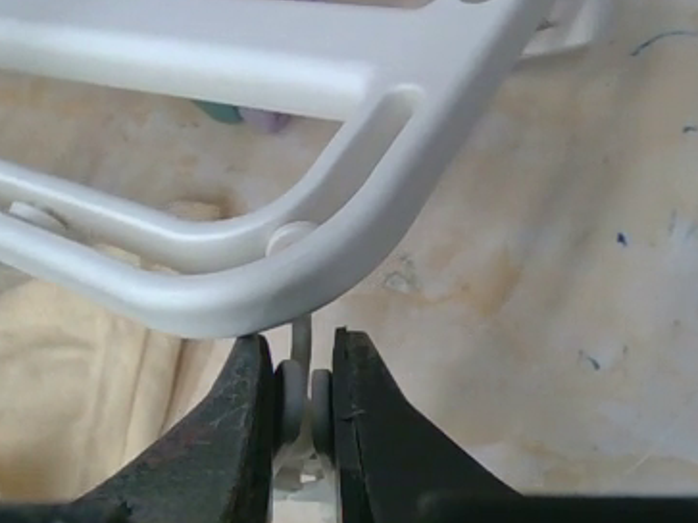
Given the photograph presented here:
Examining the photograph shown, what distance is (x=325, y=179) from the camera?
0.139 m

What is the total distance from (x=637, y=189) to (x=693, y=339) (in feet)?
0.140

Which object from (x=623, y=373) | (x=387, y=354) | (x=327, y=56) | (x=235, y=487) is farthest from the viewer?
(x=387, y=354)

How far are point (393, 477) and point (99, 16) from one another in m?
0.152

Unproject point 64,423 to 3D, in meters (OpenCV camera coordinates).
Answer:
(-0.085, 0.048, 0.248)

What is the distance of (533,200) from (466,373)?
5.2 centimetres

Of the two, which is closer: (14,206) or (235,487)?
(235,487)

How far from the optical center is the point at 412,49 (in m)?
0.154

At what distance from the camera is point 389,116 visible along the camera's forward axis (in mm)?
149

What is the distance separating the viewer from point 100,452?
250mm

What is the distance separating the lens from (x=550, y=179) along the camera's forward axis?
0.235m

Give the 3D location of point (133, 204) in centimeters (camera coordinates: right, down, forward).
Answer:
(-3.9, -1.0, 15.1)

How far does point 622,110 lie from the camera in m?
0.232

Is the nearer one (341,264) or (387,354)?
(341,264)

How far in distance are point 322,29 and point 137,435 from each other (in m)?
0.145

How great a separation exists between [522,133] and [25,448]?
17.3cm

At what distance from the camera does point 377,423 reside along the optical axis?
98mm

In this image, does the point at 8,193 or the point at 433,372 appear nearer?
the point at 8,193

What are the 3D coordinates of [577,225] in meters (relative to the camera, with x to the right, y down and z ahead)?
(0.063, -0.010, 0.231)

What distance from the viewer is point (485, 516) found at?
36 millimetres

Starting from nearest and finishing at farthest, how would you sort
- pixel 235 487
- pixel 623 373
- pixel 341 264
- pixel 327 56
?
pixel 235 487 < pixel 341 264 < pixel 327 56 < pixel 623 373

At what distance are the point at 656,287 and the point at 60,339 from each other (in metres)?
0.172

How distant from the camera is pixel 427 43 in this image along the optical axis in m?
0.154
